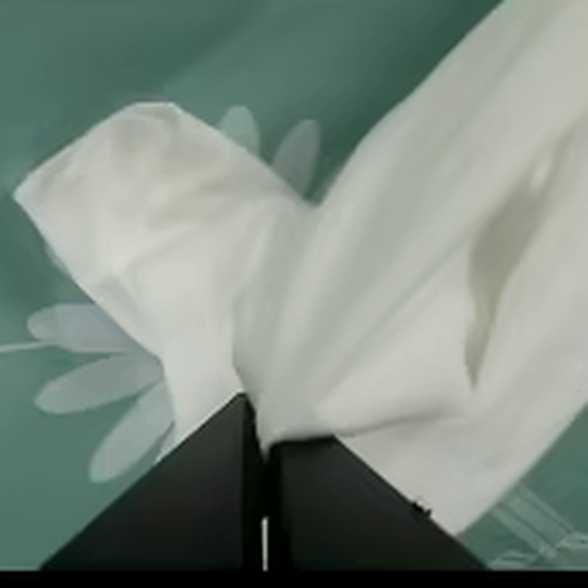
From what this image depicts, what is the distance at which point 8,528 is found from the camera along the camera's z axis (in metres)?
0.225

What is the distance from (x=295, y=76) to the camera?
0.224 metres

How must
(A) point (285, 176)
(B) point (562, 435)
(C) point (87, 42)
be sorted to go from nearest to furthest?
(C) point (87, 42) < (A) point (285, 176) < (B) point (562, 435)

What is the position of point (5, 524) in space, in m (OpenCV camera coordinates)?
(-0.079, 0.064, 0.224)

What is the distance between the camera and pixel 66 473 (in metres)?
0.227

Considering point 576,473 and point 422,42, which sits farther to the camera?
point 576,473

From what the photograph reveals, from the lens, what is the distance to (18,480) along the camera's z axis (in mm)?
221

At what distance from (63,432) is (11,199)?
6.6 centimetres

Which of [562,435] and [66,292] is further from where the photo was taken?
[562,435]

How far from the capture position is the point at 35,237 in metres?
0.205

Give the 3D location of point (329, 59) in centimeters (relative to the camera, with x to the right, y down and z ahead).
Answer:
(1.0, -6.5, 22.8)

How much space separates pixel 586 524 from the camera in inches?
13.61

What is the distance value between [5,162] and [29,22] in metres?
0.033

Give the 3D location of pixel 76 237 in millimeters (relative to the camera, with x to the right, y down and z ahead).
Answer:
(-53, -14, 200)

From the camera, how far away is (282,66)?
0.727 ft

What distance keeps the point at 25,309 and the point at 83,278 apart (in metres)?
0.019

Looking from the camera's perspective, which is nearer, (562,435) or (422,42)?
(422,42)

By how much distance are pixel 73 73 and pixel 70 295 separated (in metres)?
0.056

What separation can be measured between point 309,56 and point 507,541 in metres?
0.207

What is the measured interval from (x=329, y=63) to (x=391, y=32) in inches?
0.85

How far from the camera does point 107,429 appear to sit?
0.229 metres

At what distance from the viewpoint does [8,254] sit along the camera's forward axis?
0.663ft

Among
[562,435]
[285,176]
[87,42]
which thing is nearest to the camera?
[87,42]
